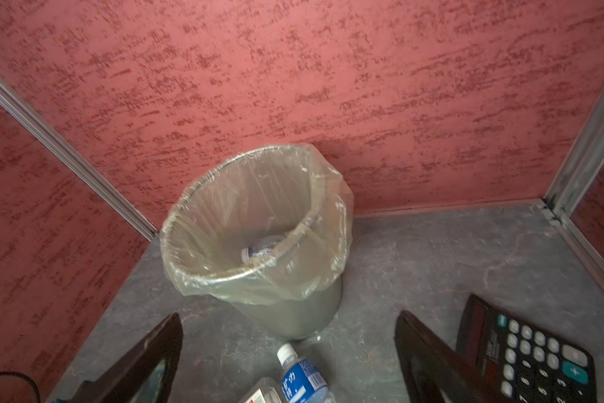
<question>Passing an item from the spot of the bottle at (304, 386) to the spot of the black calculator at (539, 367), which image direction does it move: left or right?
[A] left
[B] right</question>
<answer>B</answer>
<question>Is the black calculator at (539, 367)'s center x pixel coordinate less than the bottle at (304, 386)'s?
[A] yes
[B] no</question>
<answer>B</answer>
